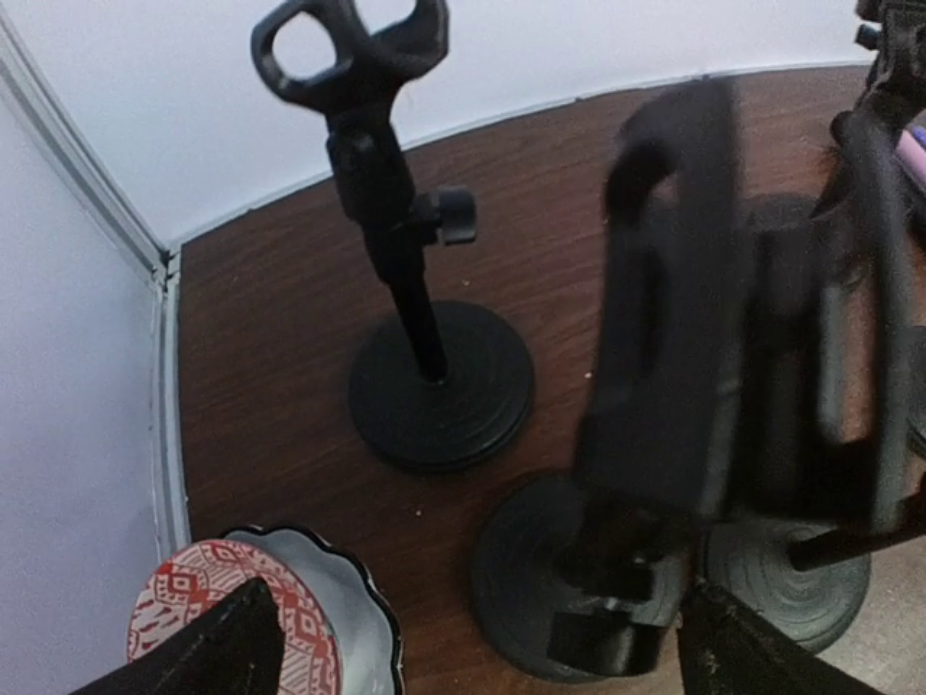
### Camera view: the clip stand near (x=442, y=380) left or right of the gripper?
left

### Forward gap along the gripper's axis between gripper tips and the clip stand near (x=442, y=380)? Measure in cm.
19.1 centimeters

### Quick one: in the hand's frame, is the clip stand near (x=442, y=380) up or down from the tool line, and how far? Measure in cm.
3.9 centimeters down

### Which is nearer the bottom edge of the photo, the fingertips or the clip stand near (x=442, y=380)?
the fingertips

